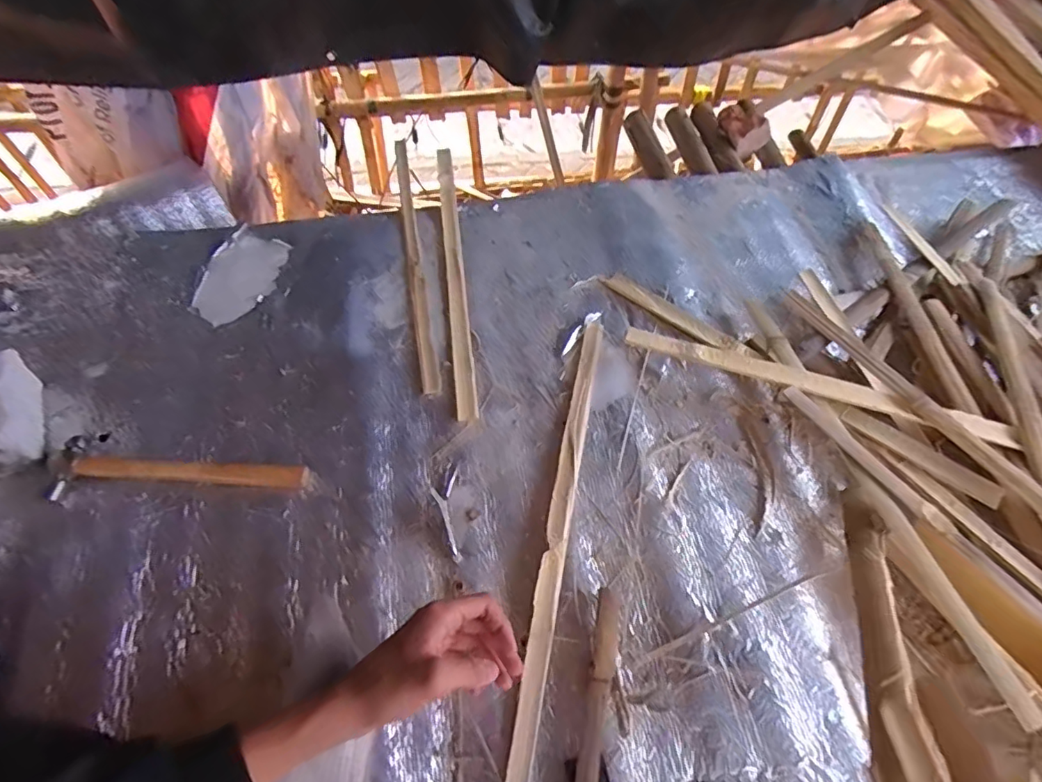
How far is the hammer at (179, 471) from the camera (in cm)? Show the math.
Edge pixels: (50, 484), (312, 472)
Physical span across the line of sight ≈ 28.6 cm
Span in pixels = sqrt((312 - 50)^2 + (484 - 472)^2) = 262 px
Focal length ≈ 540 px
Depth = focal length * physical span / span in pixels = 540 * 28.6 / 262 = 58.9 cm
